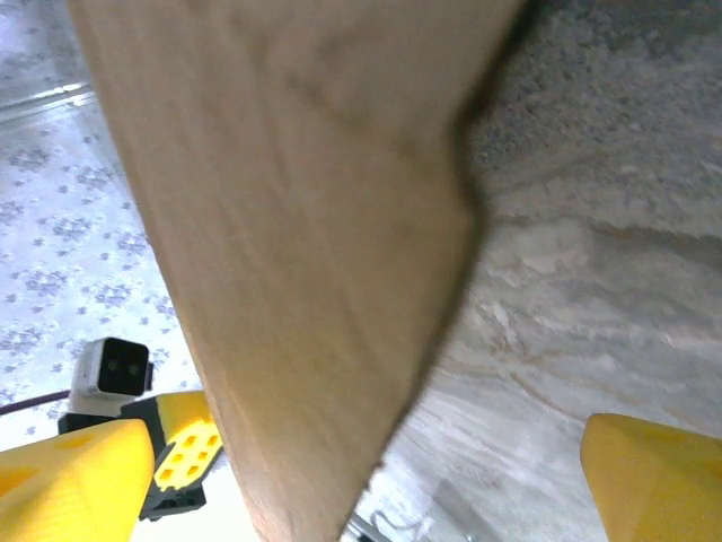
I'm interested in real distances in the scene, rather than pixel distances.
Report the point-to-point distance between the spot at (x=669, y=17) and the spot at (x=38, y=277). Answer in a sentence. -> Measured point to point, the spot at (x=669, y=17) and the spot at (x=38, y=277) are 0.767 metres apart.
Report the point-to-point distance between the spot at (x=486, y=464) and the spot at (x=575, y=128). Answer in a sentence. -> Measured point to point, the spot at (x=486, y=464) and the spot at (x=575, y=128) are 0.171 metres apart.
Report the point-to-point distance between the spot at (x=410, y=274) and the spot at (x=368, y=55). Answer in a sentence. -> Measured point to point, the spot at (x=410, y=274) and the spot at (x=368, y=55) are 0.077 metres apart.
Is distance camera to the spot at (x=669, y=17) smaller than 0.04 metres? -> no
does the spot at (x=368, y=55) sit further than 0.094 metres away from the lens -> yes
In this picture, how far from the camera is the spot at (x=486, y=464)? Answer in a sentence. -> The range from the camera to the spot at (x=486, y=464) is 0.213 metres.
